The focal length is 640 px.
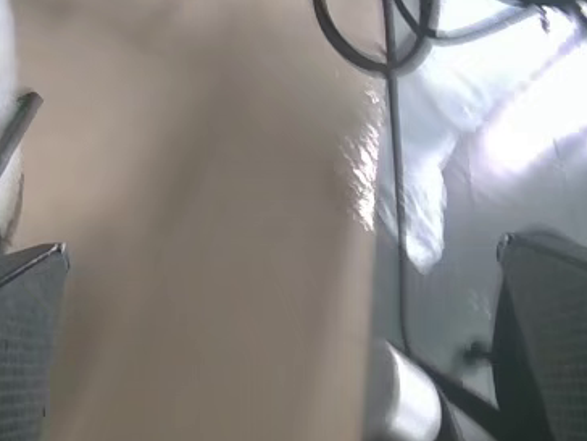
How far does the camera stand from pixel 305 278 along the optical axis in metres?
0.230

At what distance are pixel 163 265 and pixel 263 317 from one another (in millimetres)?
37

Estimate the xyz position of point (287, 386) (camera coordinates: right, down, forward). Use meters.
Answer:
(-0.002, 0.051, 0.197)

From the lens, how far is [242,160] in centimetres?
25.3

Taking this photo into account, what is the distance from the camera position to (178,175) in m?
0.229

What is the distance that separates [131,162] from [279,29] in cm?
14.4

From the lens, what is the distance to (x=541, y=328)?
0.095 meters

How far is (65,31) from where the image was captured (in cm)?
24.4

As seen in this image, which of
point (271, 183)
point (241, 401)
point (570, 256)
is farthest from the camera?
point (271, 183)

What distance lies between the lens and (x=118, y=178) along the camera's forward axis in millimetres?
213

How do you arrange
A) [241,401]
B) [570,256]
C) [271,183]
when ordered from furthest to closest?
[271,183]
[241,401]
[570,256]

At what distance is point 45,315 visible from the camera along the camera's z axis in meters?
0.088

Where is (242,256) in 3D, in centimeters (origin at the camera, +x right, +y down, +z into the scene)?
(-1.8, 1.2, 22.1)

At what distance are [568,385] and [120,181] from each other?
16.0 centimetres

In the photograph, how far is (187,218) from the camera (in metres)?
0.218

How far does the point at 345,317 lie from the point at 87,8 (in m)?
0.164

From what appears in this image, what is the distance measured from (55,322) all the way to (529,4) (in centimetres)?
28.8

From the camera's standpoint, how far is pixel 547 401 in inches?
3.66

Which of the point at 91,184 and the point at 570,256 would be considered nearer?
the point at 570,256

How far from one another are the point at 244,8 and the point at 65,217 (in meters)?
0.178

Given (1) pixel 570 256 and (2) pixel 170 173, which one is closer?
(1) pixel 570 256

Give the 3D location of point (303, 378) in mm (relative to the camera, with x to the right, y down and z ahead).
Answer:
(3, 50, 202)
